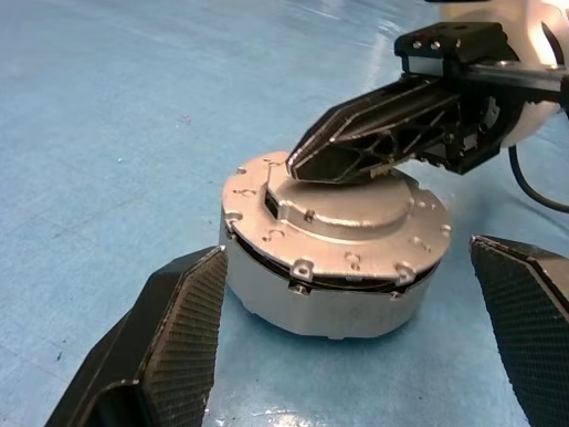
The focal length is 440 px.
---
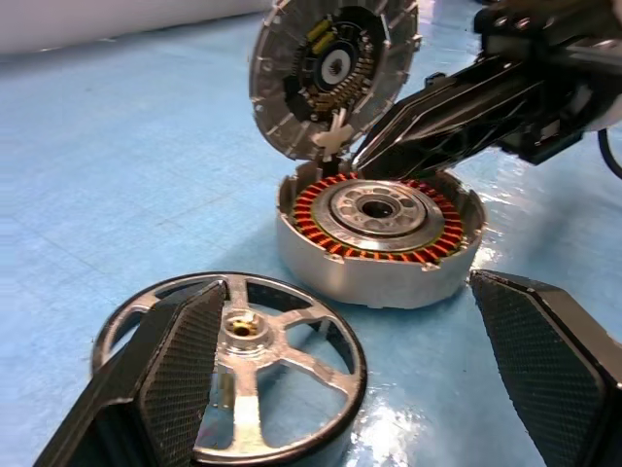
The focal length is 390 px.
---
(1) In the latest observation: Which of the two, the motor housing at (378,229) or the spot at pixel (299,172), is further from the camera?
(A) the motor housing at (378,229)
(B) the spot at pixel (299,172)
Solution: B
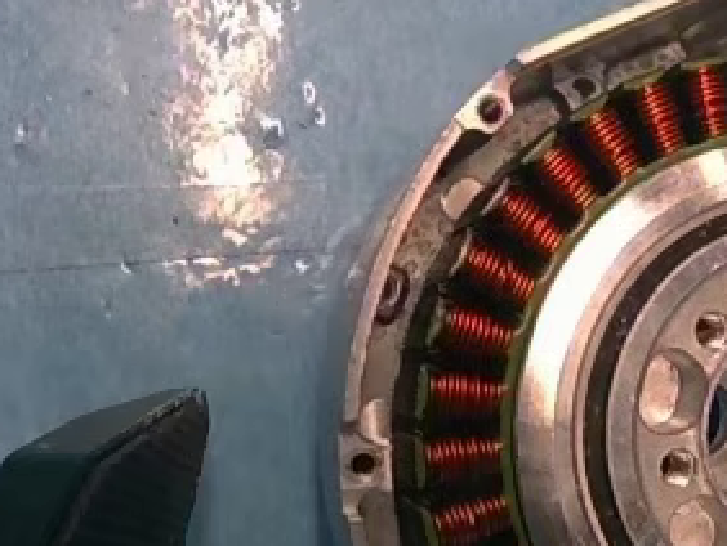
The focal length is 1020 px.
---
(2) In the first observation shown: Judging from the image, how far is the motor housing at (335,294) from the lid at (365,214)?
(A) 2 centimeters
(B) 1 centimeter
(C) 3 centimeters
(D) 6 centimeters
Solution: C
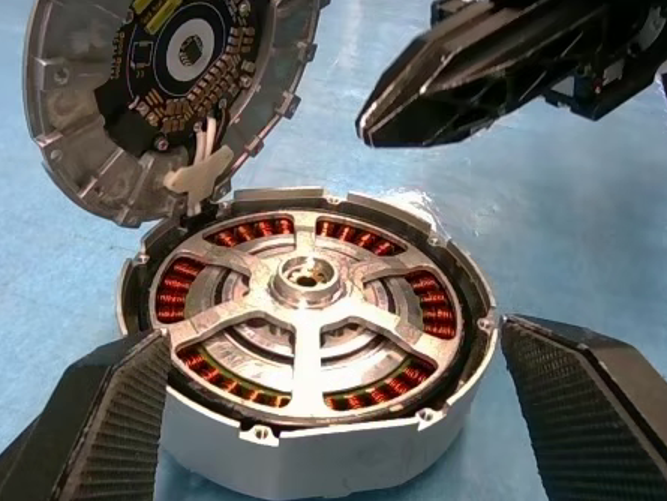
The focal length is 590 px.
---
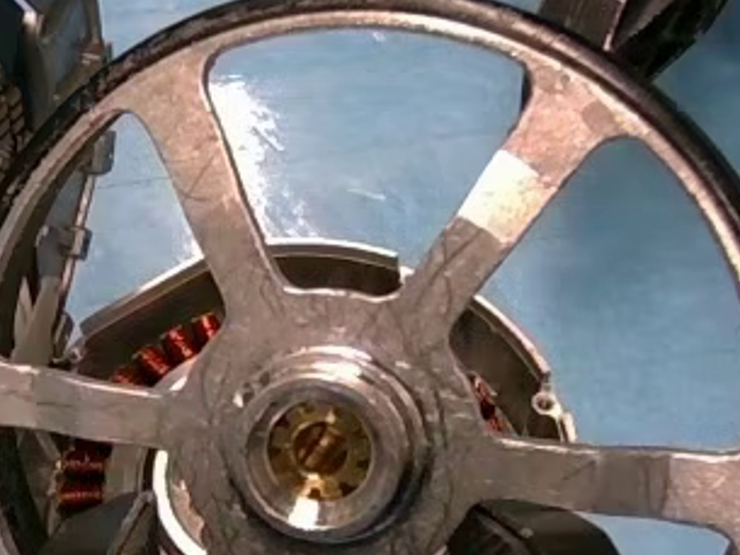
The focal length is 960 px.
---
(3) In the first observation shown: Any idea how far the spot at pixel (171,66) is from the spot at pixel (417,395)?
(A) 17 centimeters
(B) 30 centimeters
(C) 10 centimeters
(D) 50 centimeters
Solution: B
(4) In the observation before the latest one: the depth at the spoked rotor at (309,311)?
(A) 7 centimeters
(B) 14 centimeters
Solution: B
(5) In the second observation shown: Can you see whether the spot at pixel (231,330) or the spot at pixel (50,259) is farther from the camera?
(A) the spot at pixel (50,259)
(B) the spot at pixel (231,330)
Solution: A
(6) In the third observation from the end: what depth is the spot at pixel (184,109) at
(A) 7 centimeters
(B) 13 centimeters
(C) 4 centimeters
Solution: B
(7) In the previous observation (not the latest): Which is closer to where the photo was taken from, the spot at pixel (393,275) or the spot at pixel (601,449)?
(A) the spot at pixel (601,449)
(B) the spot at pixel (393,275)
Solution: A
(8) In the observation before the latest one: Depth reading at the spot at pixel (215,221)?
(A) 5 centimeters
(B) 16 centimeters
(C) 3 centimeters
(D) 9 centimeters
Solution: B
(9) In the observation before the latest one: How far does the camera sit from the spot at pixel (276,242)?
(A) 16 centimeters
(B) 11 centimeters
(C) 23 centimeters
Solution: A
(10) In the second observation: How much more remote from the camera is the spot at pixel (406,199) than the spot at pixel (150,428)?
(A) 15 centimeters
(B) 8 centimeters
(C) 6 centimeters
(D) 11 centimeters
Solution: D
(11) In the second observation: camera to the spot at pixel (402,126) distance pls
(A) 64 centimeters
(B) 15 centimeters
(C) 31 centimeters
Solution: B
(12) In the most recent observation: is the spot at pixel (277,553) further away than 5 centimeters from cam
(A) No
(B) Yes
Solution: B
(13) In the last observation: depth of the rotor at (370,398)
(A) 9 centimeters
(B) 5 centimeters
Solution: A
